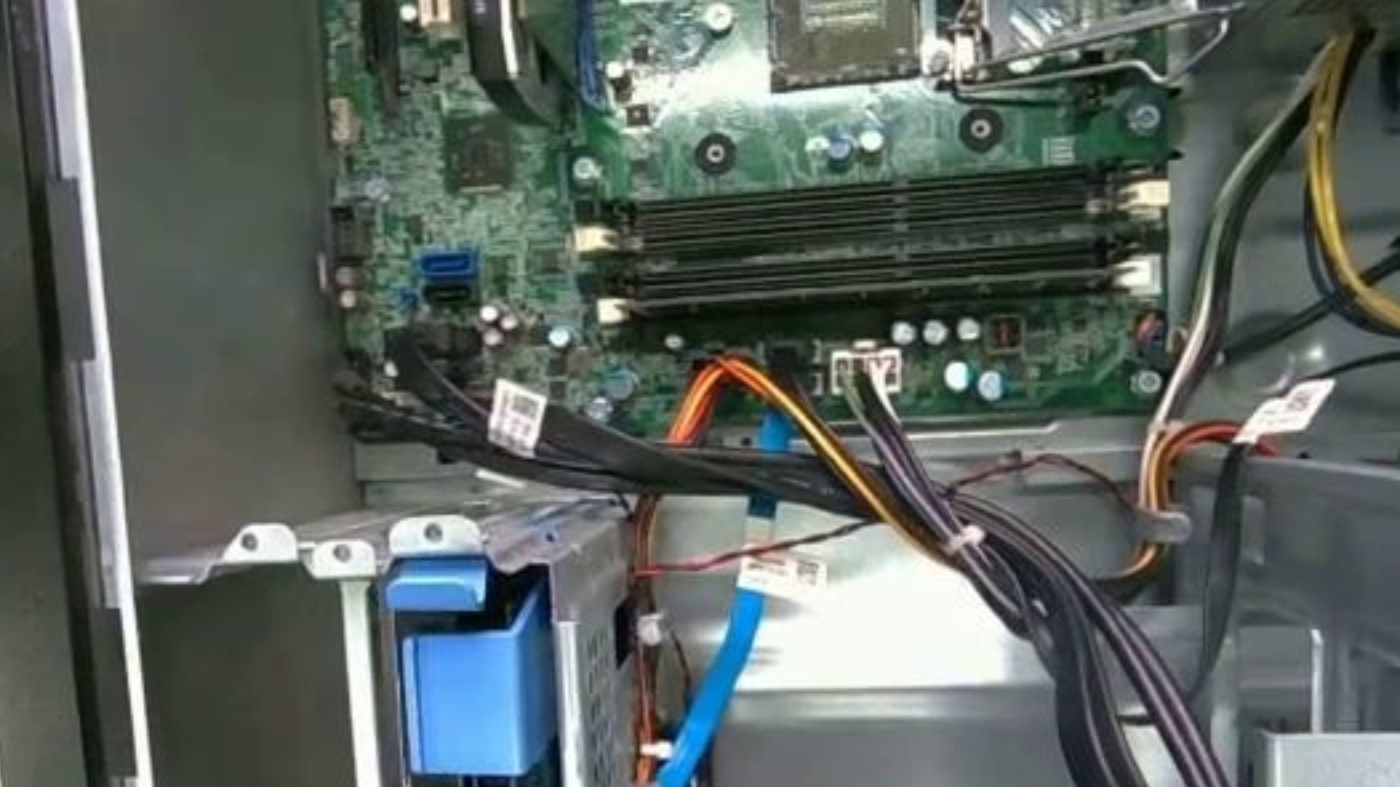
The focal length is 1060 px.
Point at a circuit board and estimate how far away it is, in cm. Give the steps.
Pixel: (764, 9)
Endpoints: (338, 158), (1170, 127)
Span in the image = √((1170 − 338)² + (158 − 127)²) = 833 px
True span ≈ 24.3 cm
Distance from the camera = focal length × true span ÷ span in the image = 1060 × 24.3 ÷ 833 = 30.9 cm
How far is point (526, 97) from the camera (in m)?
0.27
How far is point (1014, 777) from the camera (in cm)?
33.2
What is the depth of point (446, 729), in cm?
19.4
